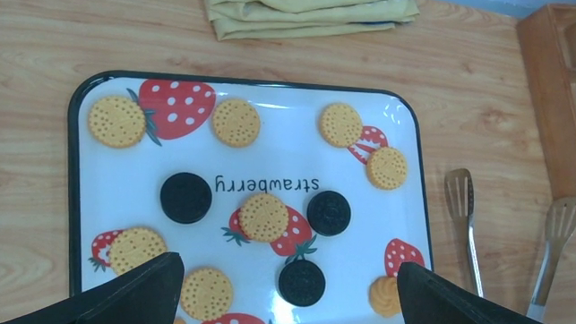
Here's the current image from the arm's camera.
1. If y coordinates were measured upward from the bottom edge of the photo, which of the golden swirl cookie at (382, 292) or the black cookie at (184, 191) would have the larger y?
the black cookie
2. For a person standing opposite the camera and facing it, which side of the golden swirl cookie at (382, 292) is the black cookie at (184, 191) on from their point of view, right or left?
right
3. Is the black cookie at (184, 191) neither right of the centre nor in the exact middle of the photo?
yes
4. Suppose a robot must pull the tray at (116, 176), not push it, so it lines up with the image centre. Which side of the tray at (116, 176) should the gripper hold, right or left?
right
